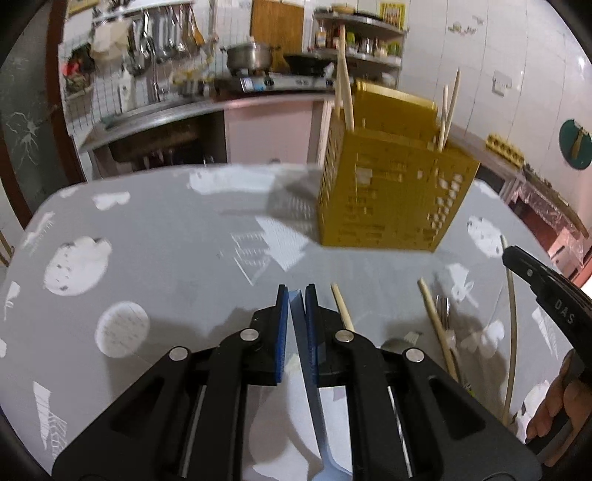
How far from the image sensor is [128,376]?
4.66 inches

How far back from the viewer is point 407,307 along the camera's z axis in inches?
7.64

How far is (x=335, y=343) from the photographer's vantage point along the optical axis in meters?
0.075

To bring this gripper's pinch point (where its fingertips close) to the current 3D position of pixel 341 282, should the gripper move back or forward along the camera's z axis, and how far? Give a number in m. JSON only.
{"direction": "forward", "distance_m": 0.082}

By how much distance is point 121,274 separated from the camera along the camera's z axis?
0.186 m

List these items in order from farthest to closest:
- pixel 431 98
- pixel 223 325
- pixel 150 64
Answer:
1. pixel 431 98
2. pixel 150 64
3. pixel 223 325

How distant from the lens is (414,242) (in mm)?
246

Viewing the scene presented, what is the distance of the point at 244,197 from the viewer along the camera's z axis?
0.291 m

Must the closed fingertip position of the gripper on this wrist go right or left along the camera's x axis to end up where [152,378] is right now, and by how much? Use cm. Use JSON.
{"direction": "left", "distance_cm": 4.3}

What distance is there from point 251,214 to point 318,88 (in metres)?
1.171

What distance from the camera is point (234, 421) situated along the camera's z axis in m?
0.040

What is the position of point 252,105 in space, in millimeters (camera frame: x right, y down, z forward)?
(-197, -588, 904)

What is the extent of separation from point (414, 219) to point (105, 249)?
35.6 cm

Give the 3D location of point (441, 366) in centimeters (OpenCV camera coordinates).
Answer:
(12.8, 11.5, 14.8)

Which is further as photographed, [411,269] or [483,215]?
[483,215]

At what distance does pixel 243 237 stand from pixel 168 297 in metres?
0.101

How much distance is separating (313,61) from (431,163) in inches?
51.45

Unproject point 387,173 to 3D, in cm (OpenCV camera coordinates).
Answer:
(8.0, -5.4, 18.5)

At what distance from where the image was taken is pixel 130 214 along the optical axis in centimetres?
25.2

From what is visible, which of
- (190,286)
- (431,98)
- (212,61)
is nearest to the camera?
(190,286)

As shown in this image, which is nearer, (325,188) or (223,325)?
(223,325)

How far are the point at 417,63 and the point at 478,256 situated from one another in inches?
72.42

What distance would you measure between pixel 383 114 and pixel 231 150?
0.901 meters

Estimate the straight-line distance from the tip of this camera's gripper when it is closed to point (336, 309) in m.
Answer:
0.076

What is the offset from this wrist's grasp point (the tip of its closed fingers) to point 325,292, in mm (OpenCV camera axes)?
(27, 17, 72)

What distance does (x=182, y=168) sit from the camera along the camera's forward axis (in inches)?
13.08
